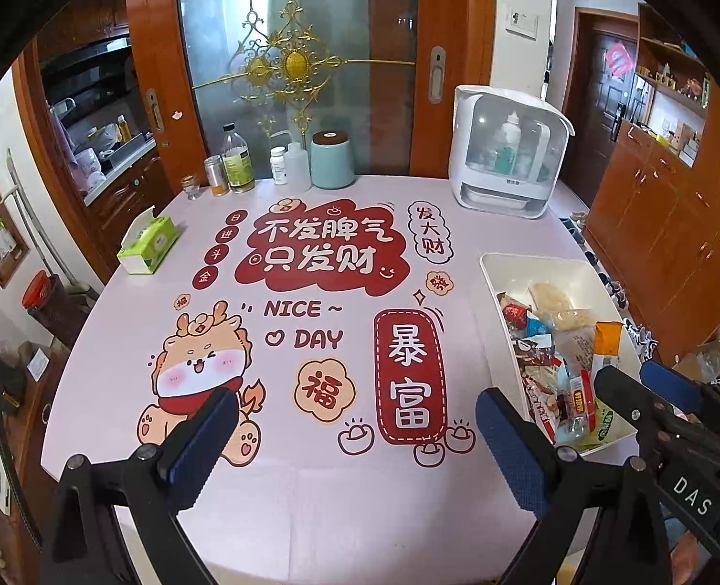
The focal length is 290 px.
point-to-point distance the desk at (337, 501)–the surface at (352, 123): 82 cm
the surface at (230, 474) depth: 28 cm
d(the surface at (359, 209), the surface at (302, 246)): 17 cm
